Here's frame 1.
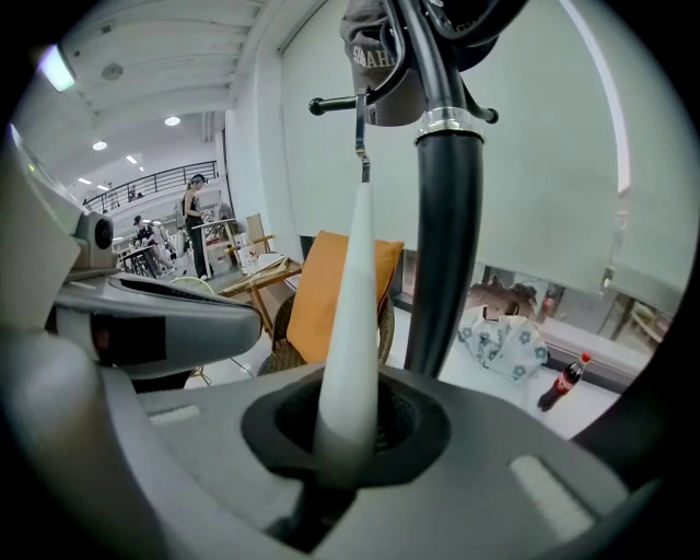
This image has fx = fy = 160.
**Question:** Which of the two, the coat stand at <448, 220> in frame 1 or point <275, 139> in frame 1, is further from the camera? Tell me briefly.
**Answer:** Point <275, 139> in frame 1 is further away.

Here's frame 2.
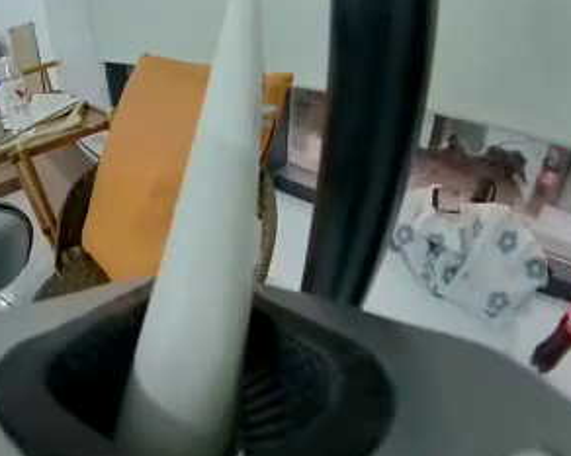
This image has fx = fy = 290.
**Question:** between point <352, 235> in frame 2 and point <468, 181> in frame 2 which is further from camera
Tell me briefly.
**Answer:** Point <468, 181> in frame 2 is the farther one.

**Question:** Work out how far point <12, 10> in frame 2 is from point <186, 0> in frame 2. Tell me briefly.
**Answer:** It comes to 147.0 centimeters.

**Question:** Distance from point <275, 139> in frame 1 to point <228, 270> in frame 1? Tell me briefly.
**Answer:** Close to 207.7 centimeters.

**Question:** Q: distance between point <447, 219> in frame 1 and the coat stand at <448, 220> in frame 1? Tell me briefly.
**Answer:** Best guess: 0.1 centimeters.

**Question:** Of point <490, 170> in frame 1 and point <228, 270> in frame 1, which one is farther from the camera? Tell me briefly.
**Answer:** It would be point <228, 270> in frame 1.

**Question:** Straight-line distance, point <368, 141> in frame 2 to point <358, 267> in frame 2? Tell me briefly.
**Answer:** Around 8.1 centimeters, point to point.

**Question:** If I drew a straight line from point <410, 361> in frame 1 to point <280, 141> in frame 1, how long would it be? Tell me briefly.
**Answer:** Approximately 164.6 centimeters.

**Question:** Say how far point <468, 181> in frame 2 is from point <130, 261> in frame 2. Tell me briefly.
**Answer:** About 83.9 centimeters apart.

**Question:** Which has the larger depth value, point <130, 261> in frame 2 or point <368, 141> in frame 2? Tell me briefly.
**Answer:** That's point <130, 261> in frame 2.

